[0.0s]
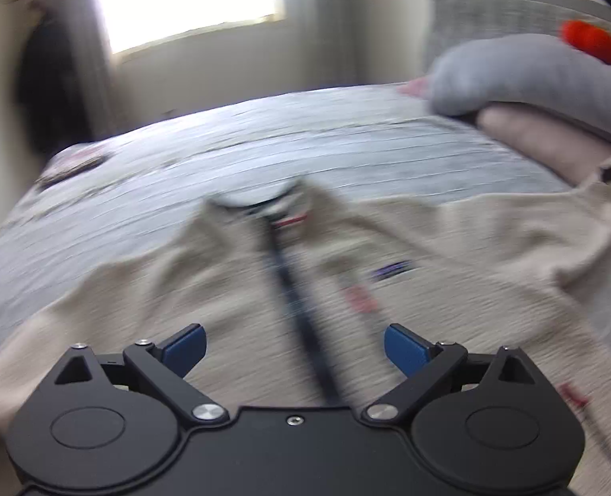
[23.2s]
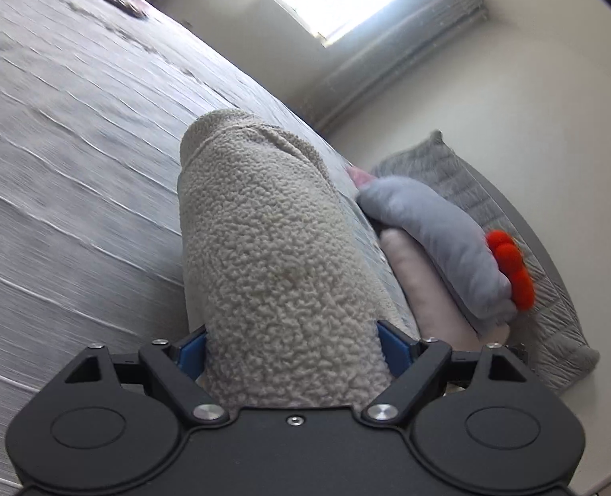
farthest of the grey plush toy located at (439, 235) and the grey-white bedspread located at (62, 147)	grey plush toy
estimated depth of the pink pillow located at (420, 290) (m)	0.91
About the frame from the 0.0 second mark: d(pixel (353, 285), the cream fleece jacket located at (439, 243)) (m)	0.13
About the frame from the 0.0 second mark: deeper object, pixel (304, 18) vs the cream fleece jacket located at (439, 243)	pixel (304, 18)
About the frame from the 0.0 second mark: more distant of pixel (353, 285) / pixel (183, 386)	pixel (353, 285)
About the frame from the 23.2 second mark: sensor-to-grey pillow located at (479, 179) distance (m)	1.48
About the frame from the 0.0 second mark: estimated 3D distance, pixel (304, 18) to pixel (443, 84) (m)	1.63
